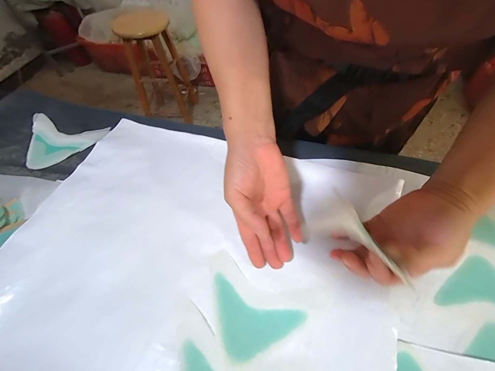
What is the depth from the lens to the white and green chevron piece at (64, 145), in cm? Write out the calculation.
Edge pixels: (32, 130), (109, 130)
Actual span across the view: about 15.5 cm
Apparent span = 109 - 32 = 77 px
Focal length: about 230 px
Depth = focal length * actual span / apparent span = 230 * 15.5 / 77 = 46.3 cm
